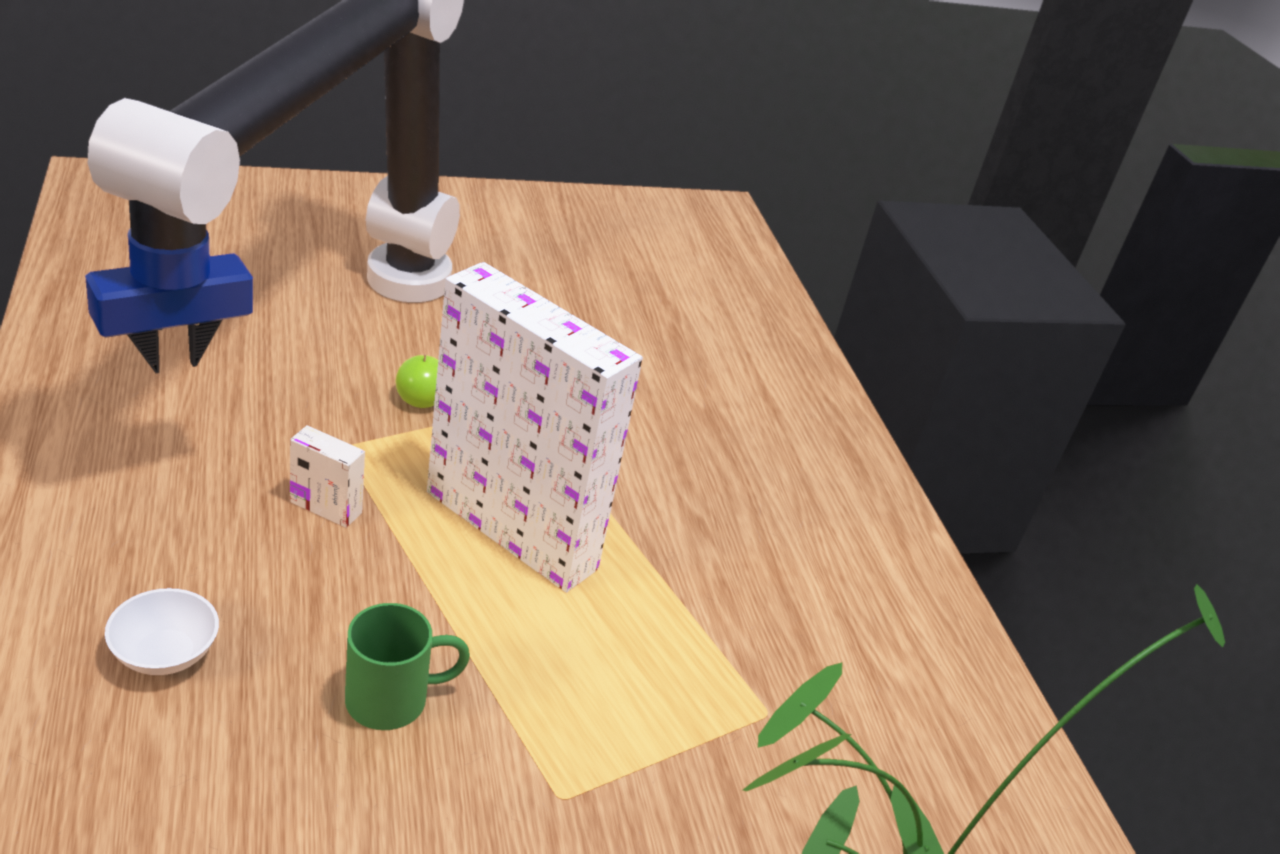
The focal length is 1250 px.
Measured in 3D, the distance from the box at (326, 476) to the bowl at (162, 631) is 22 centimeters.
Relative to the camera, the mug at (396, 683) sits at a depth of 108 centimeters.
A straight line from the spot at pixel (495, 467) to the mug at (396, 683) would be 27 centimeters long.
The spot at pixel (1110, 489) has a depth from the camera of 305 centimeters.
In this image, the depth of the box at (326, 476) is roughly 128 centimeters.
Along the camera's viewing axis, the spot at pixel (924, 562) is 142 centimeters out.
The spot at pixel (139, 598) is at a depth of 114 centimeters.
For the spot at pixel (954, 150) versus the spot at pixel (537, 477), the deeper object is the spot at pixel (954, 150).
